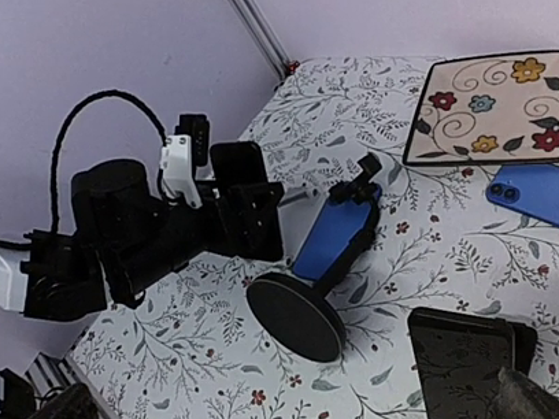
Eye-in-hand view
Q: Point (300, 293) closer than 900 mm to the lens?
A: Yep
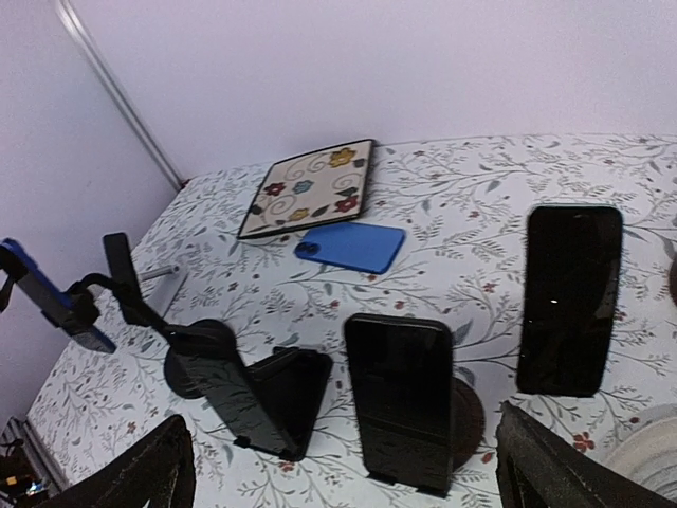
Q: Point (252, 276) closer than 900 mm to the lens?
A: Yep
